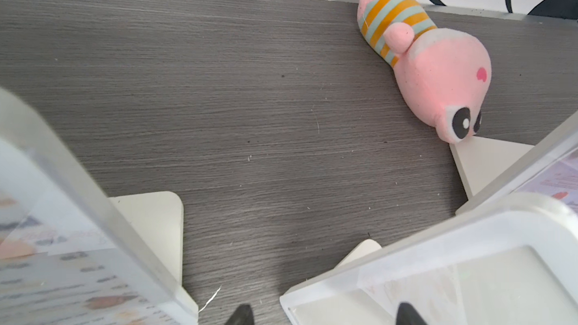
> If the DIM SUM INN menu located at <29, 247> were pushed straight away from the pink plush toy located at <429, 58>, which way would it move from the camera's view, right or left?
left
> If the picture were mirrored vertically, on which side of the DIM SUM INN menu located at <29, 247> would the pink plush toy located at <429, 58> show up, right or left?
right
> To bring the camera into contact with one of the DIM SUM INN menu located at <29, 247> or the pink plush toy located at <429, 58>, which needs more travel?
the pink plush toy
